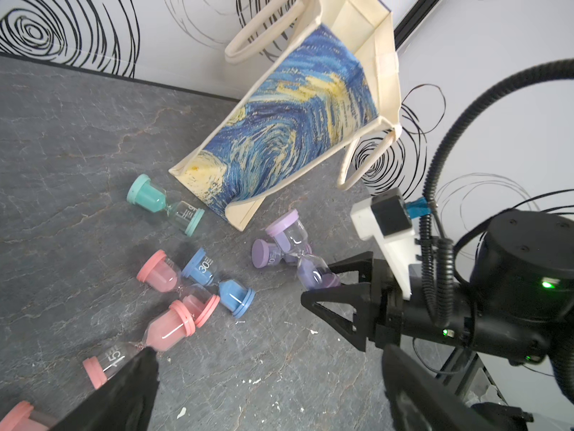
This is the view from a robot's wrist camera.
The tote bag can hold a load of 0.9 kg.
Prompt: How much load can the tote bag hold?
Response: The tote bag can hold 0.9 kg.

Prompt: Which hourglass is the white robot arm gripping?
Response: The arm is black; it's at the purple hourglass.

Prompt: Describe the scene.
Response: A black robot arm reaches for a purple hourglass on a dark, marble-like surface. Other hourglasses in pink, blue and teal lie scattered nearby, and a tote bag with a swirling painted design lies toward the back. The white backdrop is decorated with black scribbled circles.

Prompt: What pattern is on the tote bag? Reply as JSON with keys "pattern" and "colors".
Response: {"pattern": "painterly swirls", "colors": ["blue", "yellow"]}

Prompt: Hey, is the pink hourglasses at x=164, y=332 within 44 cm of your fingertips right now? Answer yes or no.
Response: Yes

